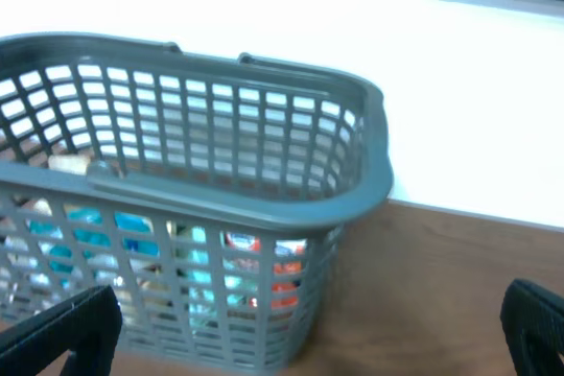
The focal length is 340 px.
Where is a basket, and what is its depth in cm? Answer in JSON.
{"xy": [232, 146], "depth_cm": 48.0}
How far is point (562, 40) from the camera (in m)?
0.499
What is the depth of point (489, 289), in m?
0.522
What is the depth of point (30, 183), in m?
0.201
